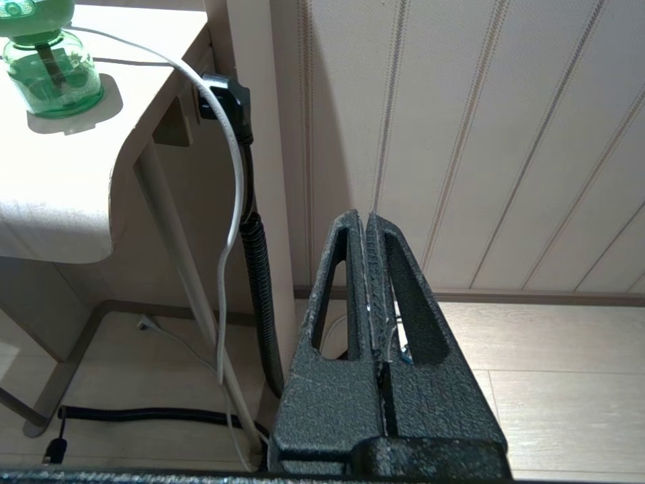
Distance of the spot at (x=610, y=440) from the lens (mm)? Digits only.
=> 824
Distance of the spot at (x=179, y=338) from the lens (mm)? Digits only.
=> 944
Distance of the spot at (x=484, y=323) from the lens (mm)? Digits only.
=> 957
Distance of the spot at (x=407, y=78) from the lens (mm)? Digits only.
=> 562
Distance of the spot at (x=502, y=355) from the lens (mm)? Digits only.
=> 910
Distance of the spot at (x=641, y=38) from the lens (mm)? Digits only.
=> 498
